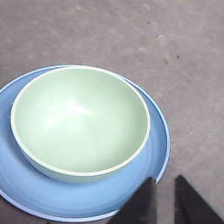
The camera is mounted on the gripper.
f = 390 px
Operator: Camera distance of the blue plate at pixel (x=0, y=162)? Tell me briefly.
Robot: Roughly 0.414 m.
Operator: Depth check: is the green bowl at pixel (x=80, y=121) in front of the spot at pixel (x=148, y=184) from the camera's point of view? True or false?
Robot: False
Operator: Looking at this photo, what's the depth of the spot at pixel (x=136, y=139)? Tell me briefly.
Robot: About 0.427 m from the camera.
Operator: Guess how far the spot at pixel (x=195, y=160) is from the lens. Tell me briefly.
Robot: 0.457 m.
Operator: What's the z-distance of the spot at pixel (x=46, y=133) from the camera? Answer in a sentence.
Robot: The spot at pixel (x=46, y=133) sits about 0.440 m away.
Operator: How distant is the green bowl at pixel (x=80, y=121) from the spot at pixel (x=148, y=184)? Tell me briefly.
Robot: About 0.349 m apart.
